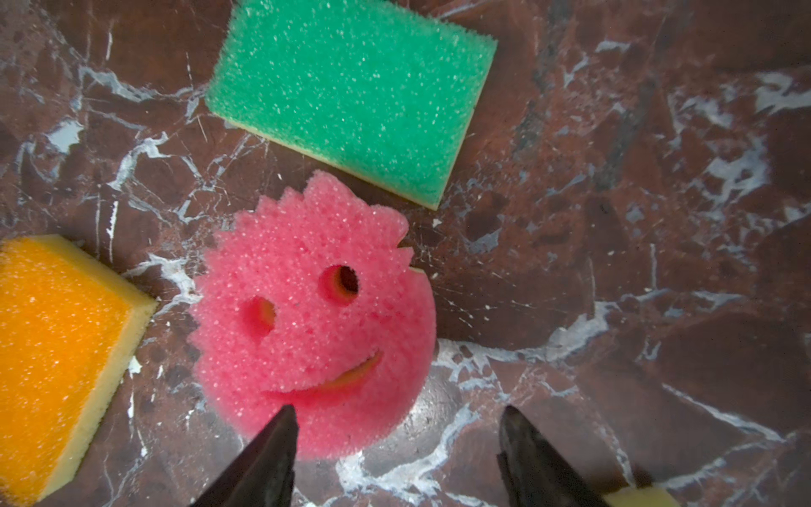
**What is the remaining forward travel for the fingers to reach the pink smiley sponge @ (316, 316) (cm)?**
3.0 cm

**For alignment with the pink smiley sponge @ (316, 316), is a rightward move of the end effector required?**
no

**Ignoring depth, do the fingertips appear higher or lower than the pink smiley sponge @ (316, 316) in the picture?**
lower

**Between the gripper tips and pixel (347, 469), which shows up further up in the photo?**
the gripper tips

